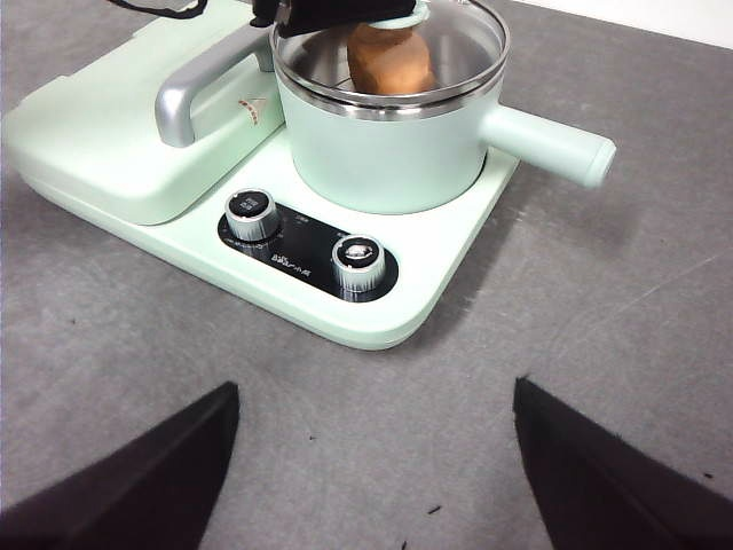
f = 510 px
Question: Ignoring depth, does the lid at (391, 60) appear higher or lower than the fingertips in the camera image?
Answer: higher

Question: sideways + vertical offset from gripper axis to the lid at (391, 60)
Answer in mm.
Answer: 10 to the right, 80 up

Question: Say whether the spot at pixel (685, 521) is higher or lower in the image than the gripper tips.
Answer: lower

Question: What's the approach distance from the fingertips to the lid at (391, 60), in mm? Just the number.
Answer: 269

